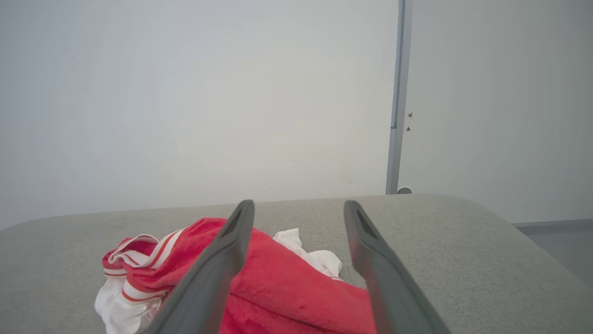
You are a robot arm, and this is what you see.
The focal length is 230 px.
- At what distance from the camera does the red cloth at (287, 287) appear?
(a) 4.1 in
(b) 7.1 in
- (b) 7.1 in
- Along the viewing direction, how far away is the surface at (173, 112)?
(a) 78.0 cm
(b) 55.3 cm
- (b) 55.3 cm
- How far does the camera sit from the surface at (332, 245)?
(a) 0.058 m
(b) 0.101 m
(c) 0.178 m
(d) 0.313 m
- (d) 0.313 m
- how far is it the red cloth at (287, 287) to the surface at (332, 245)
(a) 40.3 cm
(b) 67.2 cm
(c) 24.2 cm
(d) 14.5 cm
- (d) 14.5 cm
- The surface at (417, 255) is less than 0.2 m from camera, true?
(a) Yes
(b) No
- (b) No
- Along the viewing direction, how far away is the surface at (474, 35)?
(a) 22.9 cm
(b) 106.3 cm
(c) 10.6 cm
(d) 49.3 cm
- (d) 49.3 cm
